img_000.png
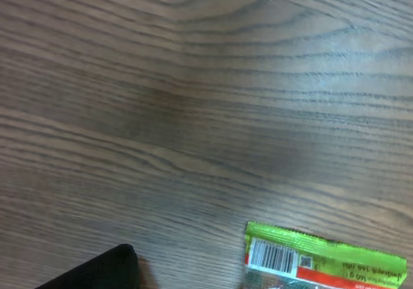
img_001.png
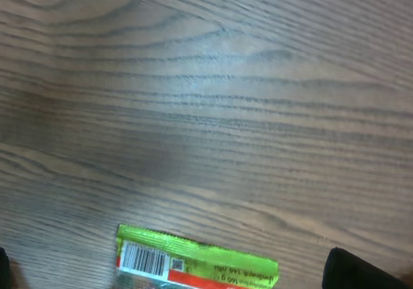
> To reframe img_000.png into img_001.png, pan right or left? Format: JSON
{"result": "right"}
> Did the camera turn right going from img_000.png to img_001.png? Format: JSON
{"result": "yes"}
